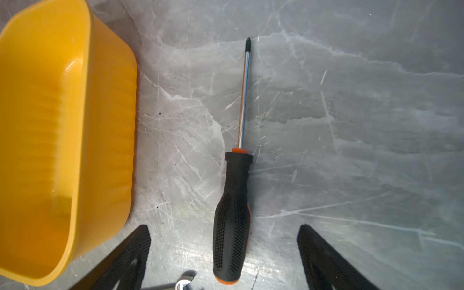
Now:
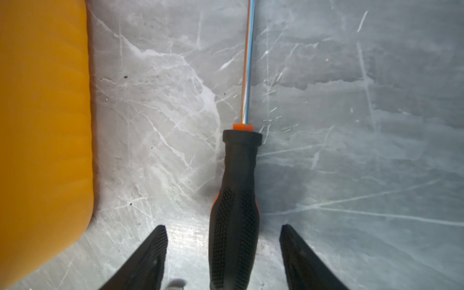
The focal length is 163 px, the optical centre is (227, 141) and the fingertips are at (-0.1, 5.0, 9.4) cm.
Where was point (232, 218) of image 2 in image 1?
[229, 216]
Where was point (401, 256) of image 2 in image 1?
[366, 256]
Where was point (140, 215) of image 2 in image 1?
[163, 216]
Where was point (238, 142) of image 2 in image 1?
[235, 161]
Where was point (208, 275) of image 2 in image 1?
[213, 267]
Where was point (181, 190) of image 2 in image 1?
[195, 197]
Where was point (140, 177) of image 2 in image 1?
[166, 186]
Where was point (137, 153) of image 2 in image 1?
[164, 168]
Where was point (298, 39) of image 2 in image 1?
[279, 89]
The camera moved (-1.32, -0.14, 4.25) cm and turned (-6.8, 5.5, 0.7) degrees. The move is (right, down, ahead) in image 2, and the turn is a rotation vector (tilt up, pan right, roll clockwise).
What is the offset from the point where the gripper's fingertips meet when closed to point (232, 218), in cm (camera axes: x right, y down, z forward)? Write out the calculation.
In image 1: (229, 216)
Lens distortion: small
With the camera's turn undone = (229, 216) rotated by (6.8, -5.5, -0.7) degrees = (214, 194)
Shift in y = 194 - 218 = -24 px
Pixels from centre = 194 - 141 = 53 px
Depth = (focal length * move down - pixels from centre * move ahead) / shift = (163 * (-0.14) - 53 * 4.25) / (-24) = (-22.82 - 225.25) / (-24) = -248.07 / (-24) = 10.3 cm
Right of the camera ~ 0.3 cm
Down from the camera ~ 4.6 cm
From the fingertips = (right, down, depth) - fingertips = (0.3, 4.6, 10.3) - (-0.1, 5.0, 9.4) = (0.4, -0.4, 0.9) cm
Is that point where the fingertips would close? maybe
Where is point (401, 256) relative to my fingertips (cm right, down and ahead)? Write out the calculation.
In image 1: (366, 256)
Lens distortion: small
With the camera's turn undone = (366, 256) rotated by (6.8, -5.5, -0.7) degrees = (334, 221)
Shift in x = 334 - 401 = -67 px
Pixels from centre = 334 - 227 = 107 px
Depth = (focal length * move right - pixels from centre * move ahead) / shift = (163 * (-1.32) - 107 * 4.25) / (-67) = (-215.16 - 454.75) / (-67) = -669.91 / (-67) = 10.0 cm
Right of the camera ~ 10.7 cm
Down from the camera ~ 6.7 cm
From the fingertips = (right, down, depth) - fingertips = (10.7, 6.7, 10.0) - (-0.1, 5.0, 9.4) = (10.8, 1.7, 0.6) cm
Is that point where the fingertips would close? no
